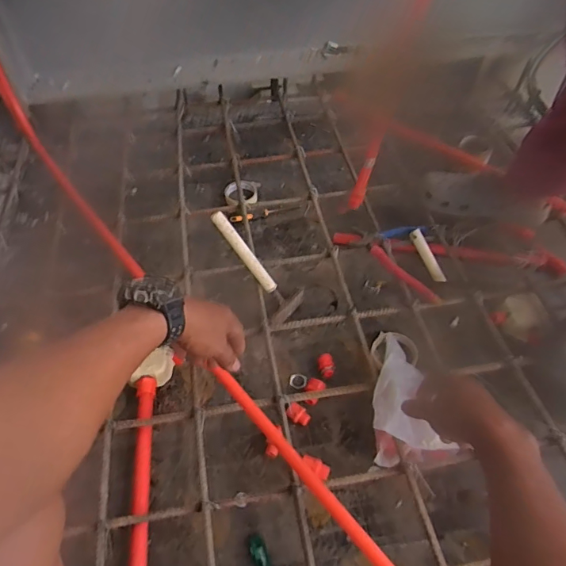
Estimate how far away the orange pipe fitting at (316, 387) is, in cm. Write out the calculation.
Opposite edges: (312, 377), (312, 405)
Actual size ≈ 5.2 cm
Size in pixels = 405 - 377 = 28 px
Focal length ≈ 450 px
Depth = focal length * actual size / size in pixels = 450 * 5.2 / 28 = 83.6 cm
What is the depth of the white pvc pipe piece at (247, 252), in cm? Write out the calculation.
Opposite edges: (214, 213), (274, 292)
Actual size ≈ 20.1 cm
Size in pixels = sqrt((274 - 214)^2 + (292 - 213)^2) = 99 px
Depth = focal length * actual size / size in pixels = 450 * 20.1 / 99 = 91.4 cm
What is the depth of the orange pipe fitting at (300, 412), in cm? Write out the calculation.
Opposite edges: (286, 407), (309, 422)
Actual size ≈ 4.9 cm
Size in pixels = sqrt((309 - 286)^2 + (422 - 407)^2) = 27 px
Depth = focal length * actual size / size in pixels = 450 * 4.9 / 27 = 81.7 cm
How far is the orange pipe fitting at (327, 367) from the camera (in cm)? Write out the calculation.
Opposite edges: (323, 353), (329, 378)
Actual size ≈ 5.1 cm
Size in pixels = sqrt((329 - 323)^2 + (378 - 353)^2) = 26 px
Depth = focal length * actual size / size in pixels = 450 * 5.1 / 26 = 88.3 cm
